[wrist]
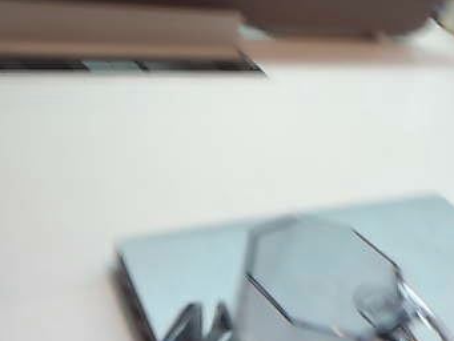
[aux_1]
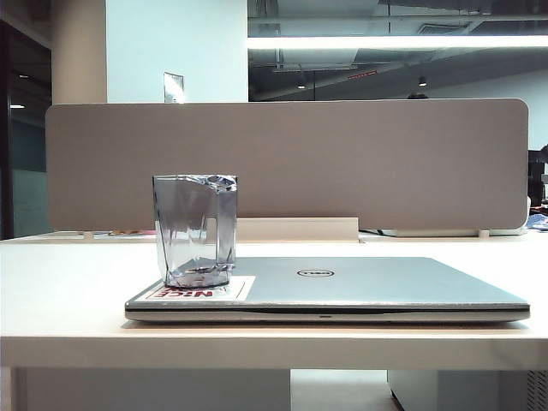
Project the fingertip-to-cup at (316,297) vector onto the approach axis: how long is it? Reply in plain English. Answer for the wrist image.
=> 134mm from the fingertips.
